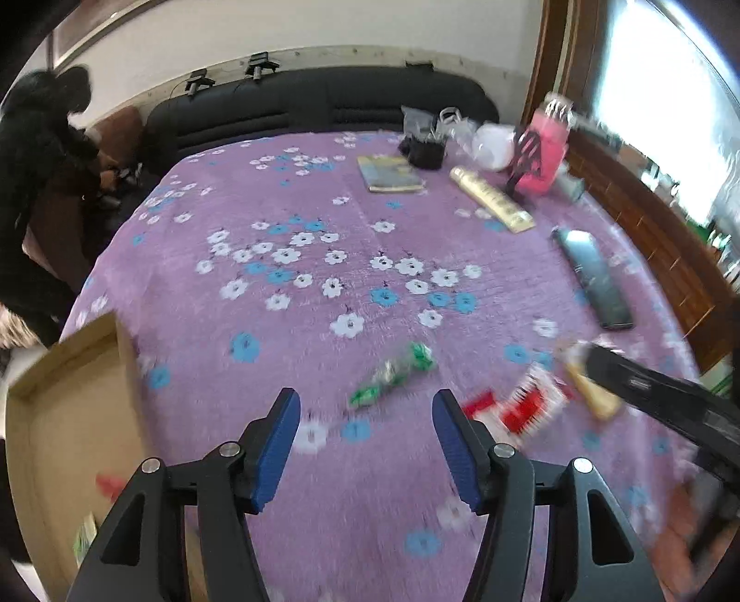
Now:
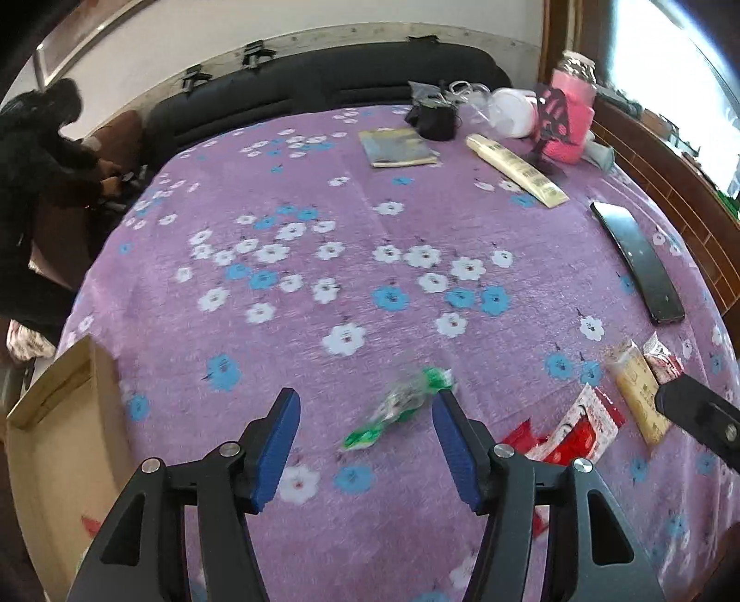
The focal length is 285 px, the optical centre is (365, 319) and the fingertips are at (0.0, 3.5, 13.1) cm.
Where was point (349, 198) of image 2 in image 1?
[350, 215]
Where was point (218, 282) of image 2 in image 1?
[238, 276]
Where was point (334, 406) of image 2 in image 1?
[339, 374]
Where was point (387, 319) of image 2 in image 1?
[381, 312]
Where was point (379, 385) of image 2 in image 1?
[375, 358]
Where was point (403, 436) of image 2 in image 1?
[395, 398]
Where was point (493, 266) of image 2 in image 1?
[464, 277]
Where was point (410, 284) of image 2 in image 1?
[399, 287]
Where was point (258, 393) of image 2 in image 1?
[276, 365]
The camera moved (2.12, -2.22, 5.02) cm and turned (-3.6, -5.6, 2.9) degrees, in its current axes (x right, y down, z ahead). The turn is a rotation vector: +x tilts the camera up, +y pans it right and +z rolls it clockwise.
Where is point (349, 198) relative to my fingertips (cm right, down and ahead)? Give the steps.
In image 1: (350, 215)
Lens distortion: small
Without the rotation = (350, 215) rotated by (3.6, 5.6, -2.9) degrees = (372, 195)
Disparity in x = 372 - 349 = 23 px
Pixels from centre = 372 - 365 = 7 px
Depth = (focal length · move right - pixels from centre · move ahead) / disparity = (285 · 2.12 - 7 · 5.02) / 23 = (604.2 - 35.14) / 23 = 569.06 / 23 = 24.7 cm
Right of the camera ≈ -1.5 cm
Down from the camera ≈ -11.2 cm
Offset = (right, down, depth) - fingertips = (-1.5, -11.2, 24.7) - (0.0, 3.5, 13.1) = (-1.5, -14.7, 11.6) cm
Would closing now pinch that exact spot? no
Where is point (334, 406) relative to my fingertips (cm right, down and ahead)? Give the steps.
In image 1: (339, 374)
Lens distortion: small
Without the rotation = (339, 374) rotated by (3.6, 5.6, -2.9) degrees = (369, 356)
Disparity in y = 356 - 406 = -50 px
Pixels from centre = 356 - 319 = 37 px
Depth = (focal length · move down - pixels from centre · move ahead) / disparity = (285 · (-2.22) - 37 · 5.02) / (-50) = (-632.7 - 185.74) / (-50) = -818.44 / (-50) = 16.4 cm
Right of the camera ≈ -1.9 cm
Down from the camera ≈ 5.2 cm
Offset = (right, down, depth) - fingertips = (-1.9, 5.2, 16.4) - (0.0, 3.5, 13.1) = (-1.9, 1.7, 3.3) cm
Would closing now pinch that exact spot? no
